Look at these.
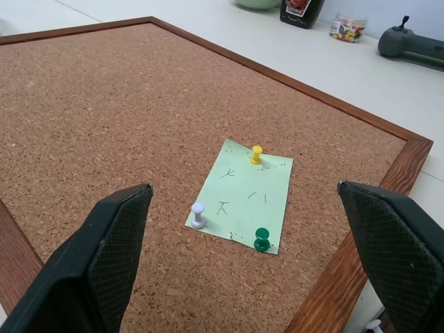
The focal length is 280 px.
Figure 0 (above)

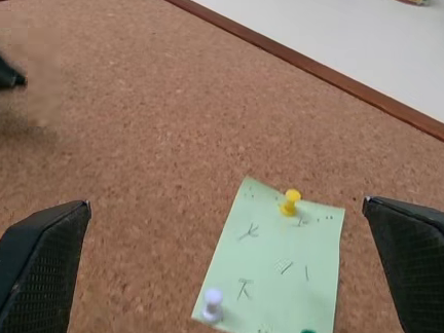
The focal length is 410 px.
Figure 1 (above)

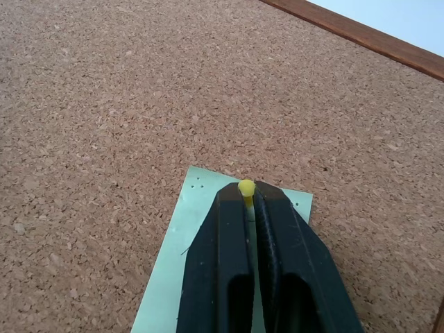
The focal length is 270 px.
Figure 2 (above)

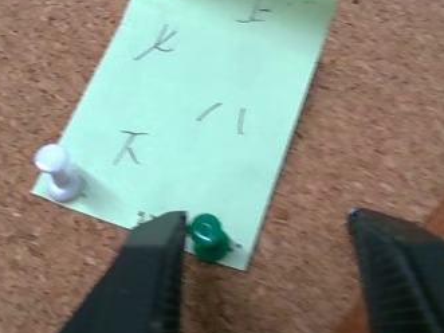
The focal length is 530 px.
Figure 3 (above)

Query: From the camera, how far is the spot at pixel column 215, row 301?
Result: 11.0 cm
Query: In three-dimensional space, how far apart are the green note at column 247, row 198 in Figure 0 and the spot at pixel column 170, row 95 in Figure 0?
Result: 13.1 cm
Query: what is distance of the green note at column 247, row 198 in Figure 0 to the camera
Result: 16.4 cm
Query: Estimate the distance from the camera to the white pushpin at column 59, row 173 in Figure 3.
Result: 10.9 cm
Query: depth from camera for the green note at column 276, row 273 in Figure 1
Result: 16.4 cm
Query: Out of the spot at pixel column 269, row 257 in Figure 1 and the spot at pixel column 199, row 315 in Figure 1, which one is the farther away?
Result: the spot at pixel column 269, row 257 in Figure 1
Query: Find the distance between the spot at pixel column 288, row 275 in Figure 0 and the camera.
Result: 13.2 cm
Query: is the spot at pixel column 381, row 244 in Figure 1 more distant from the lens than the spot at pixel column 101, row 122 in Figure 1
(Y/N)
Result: N
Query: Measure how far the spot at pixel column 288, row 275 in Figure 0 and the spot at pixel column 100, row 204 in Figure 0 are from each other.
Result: 9.6 cm
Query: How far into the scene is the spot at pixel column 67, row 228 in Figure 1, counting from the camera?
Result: 8.4 cm
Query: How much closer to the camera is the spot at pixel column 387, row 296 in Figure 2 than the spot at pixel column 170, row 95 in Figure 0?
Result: 15.4 cm
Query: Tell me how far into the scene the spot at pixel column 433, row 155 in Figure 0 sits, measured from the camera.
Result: 24.5 cm
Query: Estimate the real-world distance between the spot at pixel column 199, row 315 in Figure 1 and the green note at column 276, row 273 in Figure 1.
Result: 3.7 cm
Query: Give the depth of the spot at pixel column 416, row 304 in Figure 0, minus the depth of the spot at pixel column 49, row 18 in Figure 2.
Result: -10.5 cm
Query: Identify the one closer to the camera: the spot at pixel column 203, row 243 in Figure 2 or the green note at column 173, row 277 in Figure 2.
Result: the spot at pixel column 203, row 243 in Figure 2
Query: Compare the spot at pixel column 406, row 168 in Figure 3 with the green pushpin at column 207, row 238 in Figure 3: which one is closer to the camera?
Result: the green pushpin at column 207, row 238 in Figure 3
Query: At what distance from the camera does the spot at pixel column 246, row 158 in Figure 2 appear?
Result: 11.8 cm
